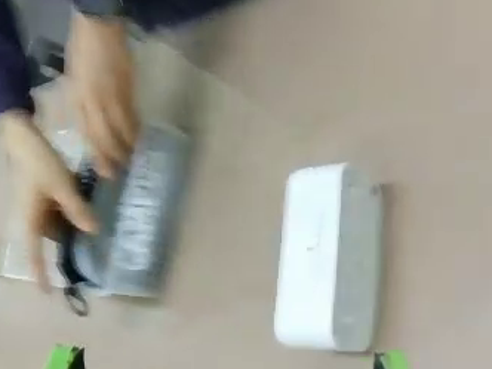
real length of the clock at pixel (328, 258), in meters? Roughly 0.136 m
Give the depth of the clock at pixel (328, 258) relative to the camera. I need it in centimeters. Roughly 36.5 cm
